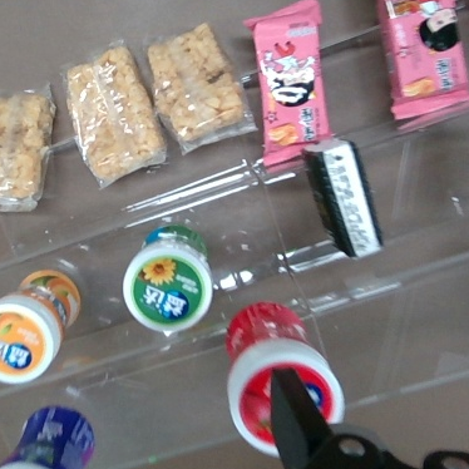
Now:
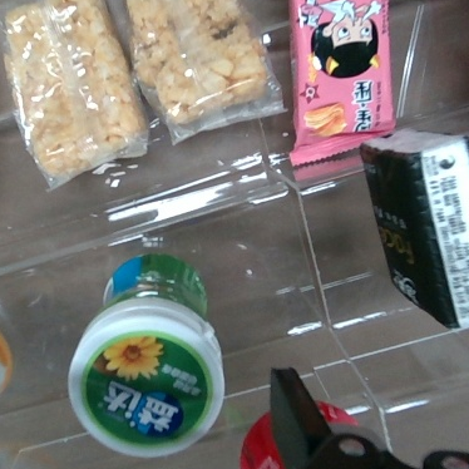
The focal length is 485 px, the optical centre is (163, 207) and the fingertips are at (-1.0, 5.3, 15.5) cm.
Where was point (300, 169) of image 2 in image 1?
[270, 168]
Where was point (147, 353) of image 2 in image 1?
[167, 268]
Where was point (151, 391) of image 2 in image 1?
[170, 291]
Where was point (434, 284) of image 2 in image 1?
[339, 230]
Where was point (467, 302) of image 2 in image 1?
[359, 240]
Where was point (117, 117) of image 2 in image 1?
[145, 138]
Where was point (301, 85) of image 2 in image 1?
[265, 113]
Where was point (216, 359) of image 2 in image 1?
[206, 271]
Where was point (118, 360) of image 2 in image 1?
[151, 273]
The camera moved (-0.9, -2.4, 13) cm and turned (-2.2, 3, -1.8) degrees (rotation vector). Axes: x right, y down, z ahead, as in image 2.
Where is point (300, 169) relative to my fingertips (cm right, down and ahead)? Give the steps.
In image 1: (270, 168)
Lens distortion: small
Without the rotation = (270, 168) rotated by (2.2, -3, 1.8) degrees = (245, 153)
Shift in x = 245 − 300 = -55 px
Pixels from centre = 245 − 163 = 82 px
Depth = (focal length × move right − pixels from centre × move ahead) / shift = (485 × (-0.9) − 82 × 13) / (-55) = (-436.5 − 1066) / (-55) = -1502.5 / (-55) = 27.3 cm
Right of the camera = (x − centre x) × depth / focal length = (300 − 163) × 27.3 / 485 = 7.7 cm
Down from the camera = (y − centre y) × depth / focal length = (169 − 207) × 27.3 / 485 = -2.1 cm
Offset = (right, down, depth) − fingertips = (7.7, -2.1, 27.3) − (-1.0, 5.3, 15.5) = (8.7, -7.4, 11.8) cm
Is that point where the fingertips would close? no
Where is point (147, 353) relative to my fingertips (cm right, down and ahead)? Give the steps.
In image 1: (167, 268)
Lens distortion: small
Without the rotation = (167, 268) rotated by (2.2, -3, 1.8) degrees = (140, 249)
Shift in y = 249 − 353 = -104 px
Pixels from centre = 249 − 207 = 42 px
Depth = (focal length × move down − pixels from centre × move ahead) / shift = (485 × (-2.4) − 42 × 13) / (-104) = (-1164 − 546) / (-104) = -1710 / (-104) = 16.4 cm
Right of the camera = (x − centre x) × depth / focal length = (147 − 163) × 16.4 / 485 = -0.5 cm
Down from the camera = (y − centre y) × depth / focal length = (353 − 207) × 16.4 / 485 = 4.9 cm
Offset = (right, down, depth) − fingertips = (-0.5, 4.9, 16.4) − (-1.0, 5.3, 15.5) = (0.5, -0.4, 0.9) cm
Is that point where the fingertips would close? maybe
